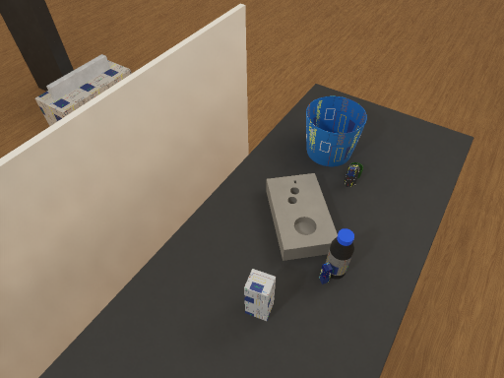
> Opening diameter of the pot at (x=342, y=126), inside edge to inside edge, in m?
0.15
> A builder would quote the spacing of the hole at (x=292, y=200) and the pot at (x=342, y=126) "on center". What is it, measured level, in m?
0.24
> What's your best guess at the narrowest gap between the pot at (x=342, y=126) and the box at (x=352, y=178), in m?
0.05
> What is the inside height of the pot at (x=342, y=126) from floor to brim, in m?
0.12
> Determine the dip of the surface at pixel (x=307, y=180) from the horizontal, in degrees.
0
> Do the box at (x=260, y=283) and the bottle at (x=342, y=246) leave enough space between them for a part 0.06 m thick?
yes
